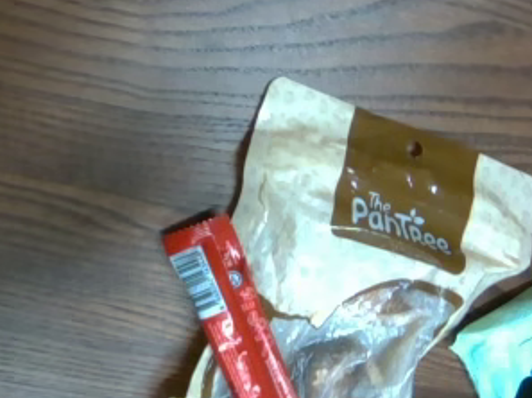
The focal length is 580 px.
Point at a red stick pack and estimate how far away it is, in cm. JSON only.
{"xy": [205, 248], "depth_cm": 26.9}
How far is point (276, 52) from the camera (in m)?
0.266
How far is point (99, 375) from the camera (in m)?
0.293
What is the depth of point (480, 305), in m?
0.305
